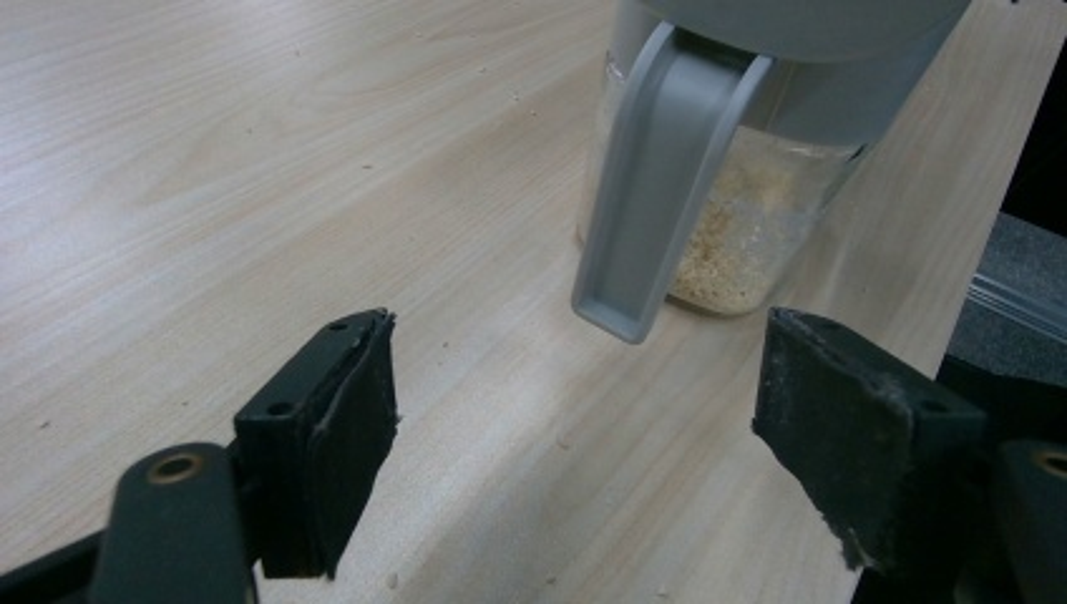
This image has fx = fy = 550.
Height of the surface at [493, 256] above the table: 0.0 centimeters
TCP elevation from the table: 4.5 centimeters
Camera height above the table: 13.7 centimeters
